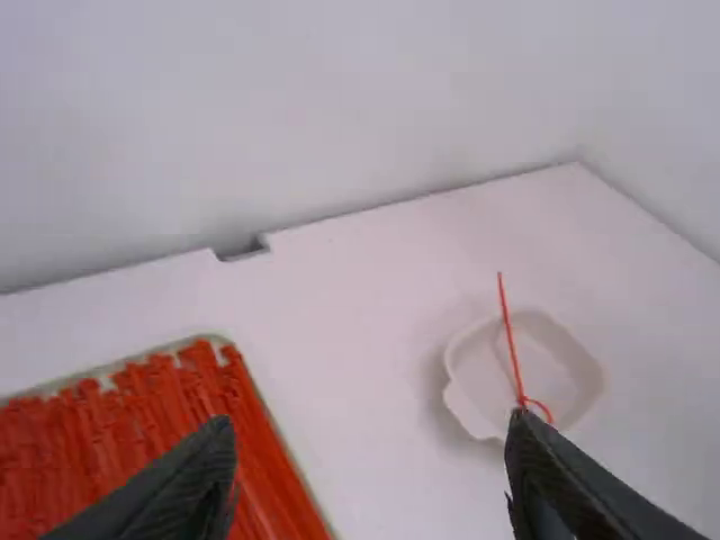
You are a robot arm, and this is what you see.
Can you tell how far the surface at (356, 33) is from the camera? Use a full sentence.
In camera coordinates, the surface at (356, 33) has a depth of 47.0 centimetres.
Relative to the surface at (189, 500), how far back does the surface at (529, 62) sit? Use a full sentence.
The depth offset of the surface at (529, 62) relative to the surface at (189, 500) is 60.3 centimetres.
How far is it from the surface at (528, 20) over to the surface at (356, 33)? Use a full sentence.
From the surface at (528, 20) to the surface at (356, 33) it is 29.1 centimetres.
the depth at the surface at (183, 385)? Use a full sentence.
The surface at (183, 385) lies at roughly 39.3 centimetres from the camera.
Please compute the straight-line distance between the surface at (260, 108) and the surface at (687, 303). Use a full sentence.
The actual distance between the surface at (260, 108) and the surface at (687, 303) is close to 71.1 centimetres.
How far away does the surface at (260, 108) sit from the point where this was shot? Use a full sentence.
From where the picture was taken, the surface at (260, 108) is about 46.6 centimetres away.
I need to know which of the surface at (528, 20) and the surface at (687, 303) is farther from the camera. Use a full sentence.
Checking the surface at (528, 20) against the surface at (687, 303), the farther from the camera turns out to be the surface at (687, 303).
